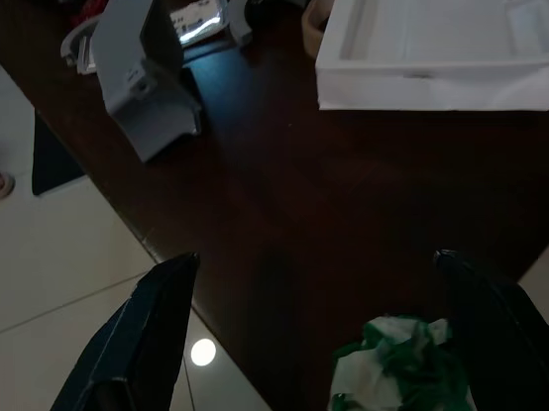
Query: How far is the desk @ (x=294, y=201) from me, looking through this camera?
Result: 0.185 m
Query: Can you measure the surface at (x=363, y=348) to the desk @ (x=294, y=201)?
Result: 0.076 m
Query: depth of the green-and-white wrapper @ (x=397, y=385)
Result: 0.115 m
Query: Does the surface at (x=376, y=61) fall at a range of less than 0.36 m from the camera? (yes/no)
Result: yes
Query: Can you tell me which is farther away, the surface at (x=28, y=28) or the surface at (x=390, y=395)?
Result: the surface at (x=28, y=28)
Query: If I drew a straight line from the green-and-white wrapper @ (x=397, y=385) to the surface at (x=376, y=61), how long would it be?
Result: 0.120 m
